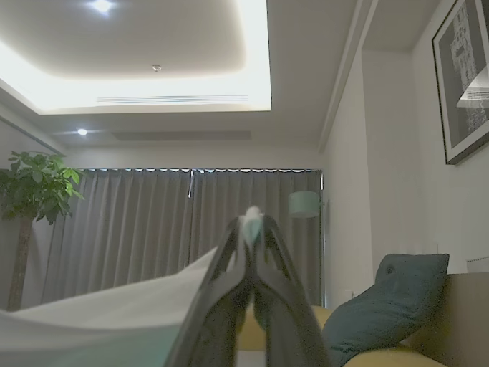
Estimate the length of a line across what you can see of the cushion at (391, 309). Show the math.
True size ≈ 19.3 cm
Opposite edges: (368, 288), (414, 331)
Size in the image = √((414 − 368)² + (331 − 288)²) = 63 px
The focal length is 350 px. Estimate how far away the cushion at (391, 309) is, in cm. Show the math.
Depth = focal length × true size ÷ size in the image = 350 × 19.3 ÷ 63 = 107.2 cm
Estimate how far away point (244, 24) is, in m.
2.316
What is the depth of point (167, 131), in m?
3.823
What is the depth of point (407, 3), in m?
1.657
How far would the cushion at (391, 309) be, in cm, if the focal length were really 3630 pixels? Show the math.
Depth = focal length × true size ÷ size in the image = 3630 × 19.3 ÷ 63 = 1112.0 cm
